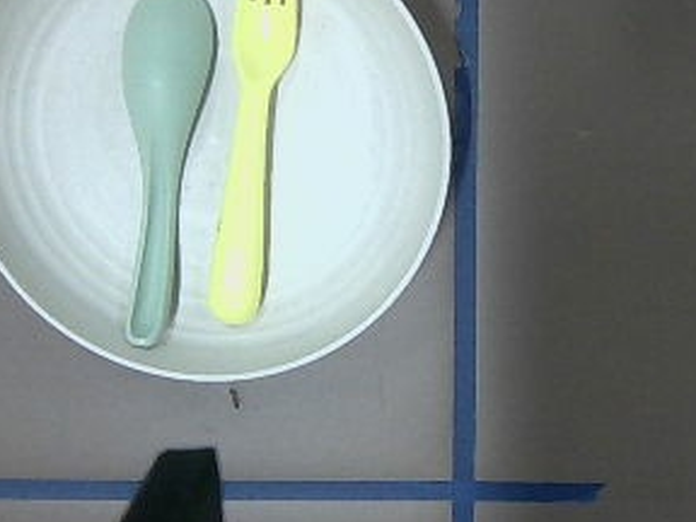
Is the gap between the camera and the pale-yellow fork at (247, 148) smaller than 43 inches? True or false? true
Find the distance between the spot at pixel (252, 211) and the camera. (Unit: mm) 473 millimeters.
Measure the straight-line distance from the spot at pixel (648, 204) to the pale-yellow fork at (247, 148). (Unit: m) Roughly 0.17 meters in a straight line.
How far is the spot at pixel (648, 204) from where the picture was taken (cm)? The depth is 47 centimeters.
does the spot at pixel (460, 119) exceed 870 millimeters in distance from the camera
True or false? false
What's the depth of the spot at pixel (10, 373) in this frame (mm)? Roughly 523 millimeters from the viewpoint.
